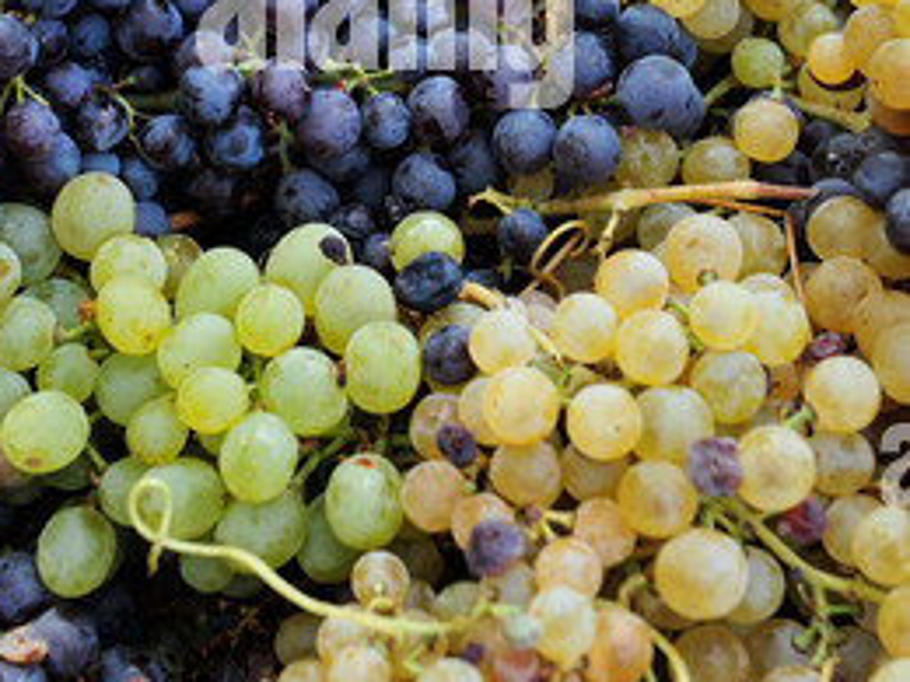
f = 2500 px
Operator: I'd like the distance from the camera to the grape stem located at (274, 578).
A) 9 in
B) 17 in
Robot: B) 17 in
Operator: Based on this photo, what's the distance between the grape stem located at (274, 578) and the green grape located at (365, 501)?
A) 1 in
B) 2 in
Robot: A) 1 in
